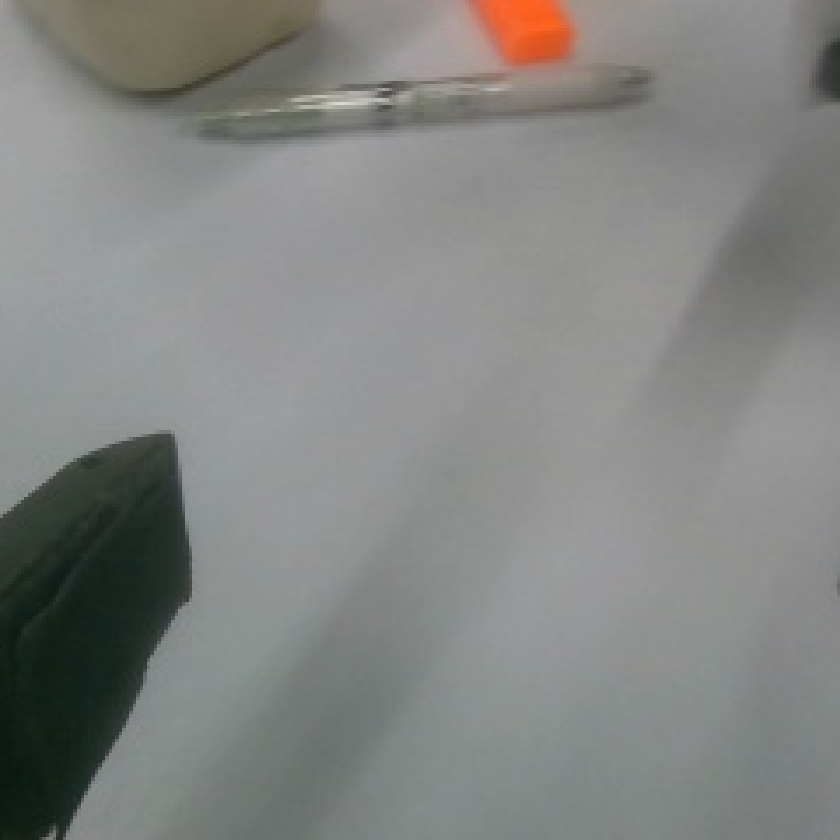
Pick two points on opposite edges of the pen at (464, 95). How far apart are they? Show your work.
Real size ≈ 14.5 cm
Endpoints: (197, 122), (653, 77)
Apparent size = √((653 - 197)² + (122 - 77)²) = 458 px
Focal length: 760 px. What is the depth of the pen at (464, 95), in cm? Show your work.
Depth = focal length · real size / apparent size = 760 · 14.5 / 458 = 24.1 cm
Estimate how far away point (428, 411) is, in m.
0.185
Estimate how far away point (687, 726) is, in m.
0.157
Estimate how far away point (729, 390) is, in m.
0.200
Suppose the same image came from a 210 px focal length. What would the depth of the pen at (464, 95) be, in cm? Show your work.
Depth = focal length · real size / apparent size = 210 · 14.5 / 458 = 6.6 cm
